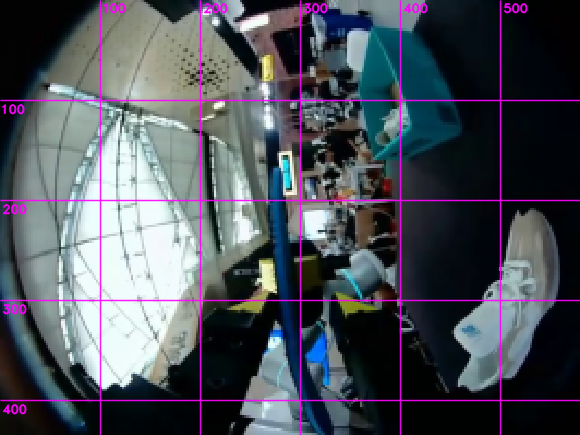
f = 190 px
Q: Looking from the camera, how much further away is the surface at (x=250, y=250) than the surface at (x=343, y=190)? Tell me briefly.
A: About 3.68 meters.
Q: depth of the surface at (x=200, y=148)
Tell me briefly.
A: It's about 5.09 meters away.
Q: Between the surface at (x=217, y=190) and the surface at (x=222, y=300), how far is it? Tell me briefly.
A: It's about 3.35 meters.
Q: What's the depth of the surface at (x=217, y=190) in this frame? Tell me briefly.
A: Looks like 5.52 meters.
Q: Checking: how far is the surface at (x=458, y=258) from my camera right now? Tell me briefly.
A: About 0.35 meters.
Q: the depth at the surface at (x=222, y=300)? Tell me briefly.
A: Approximately 4.95 meters.
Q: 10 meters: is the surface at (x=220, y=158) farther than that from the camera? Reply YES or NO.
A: NO
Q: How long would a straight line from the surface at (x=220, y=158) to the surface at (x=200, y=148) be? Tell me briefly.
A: Best guess: 0.76 meters.
